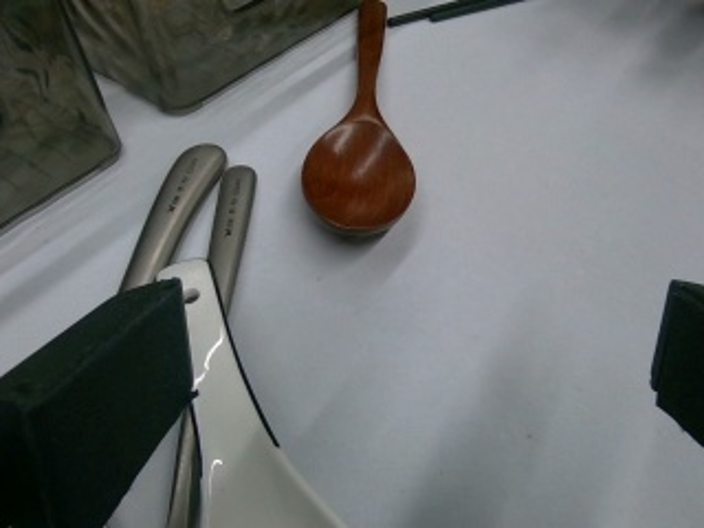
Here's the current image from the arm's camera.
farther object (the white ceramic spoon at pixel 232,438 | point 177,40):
Point 177,40.
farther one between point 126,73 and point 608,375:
Point 126,73.
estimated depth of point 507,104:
23.0 cm.
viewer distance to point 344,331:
15.2 cm.
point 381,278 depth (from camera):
16.5 cm.
